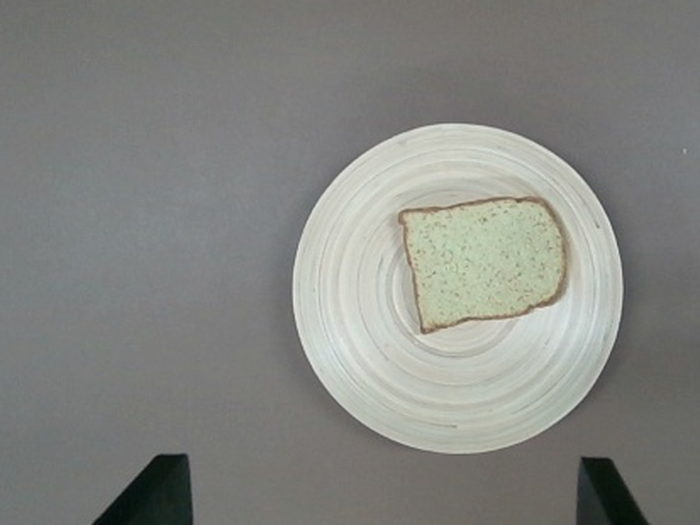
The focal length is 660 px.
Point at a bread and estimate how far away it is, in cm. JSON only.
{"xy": [485, 258], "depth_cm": 60.7}
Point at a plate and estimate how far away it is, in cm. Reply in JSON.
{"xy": [482, 385], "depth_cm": 62.5}
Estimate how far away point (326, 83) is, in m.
0.64
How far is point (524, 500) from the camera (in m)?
0.65
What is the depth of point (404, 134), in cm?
60.0
